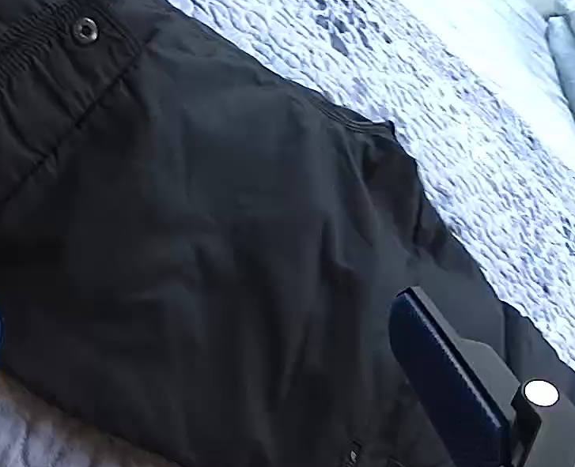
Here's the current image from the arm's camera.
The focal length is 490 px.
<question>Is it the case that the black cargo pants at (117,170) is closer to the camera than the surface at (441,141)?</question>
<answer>Yes</answer>
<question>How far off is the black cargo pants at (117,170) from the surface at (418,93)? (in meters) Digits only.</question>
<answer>0.404</answer>
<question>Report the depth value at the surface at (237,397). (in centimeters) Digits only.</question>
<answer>22.3</answer>
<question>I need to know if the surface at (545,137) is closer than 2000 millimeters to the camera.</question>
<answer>Yes</answer>
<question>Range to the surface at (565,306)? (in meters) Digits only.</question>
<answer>0.553</answer>
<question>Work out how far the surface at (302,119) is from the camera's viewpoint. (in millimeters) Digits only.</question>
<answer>290</answer>
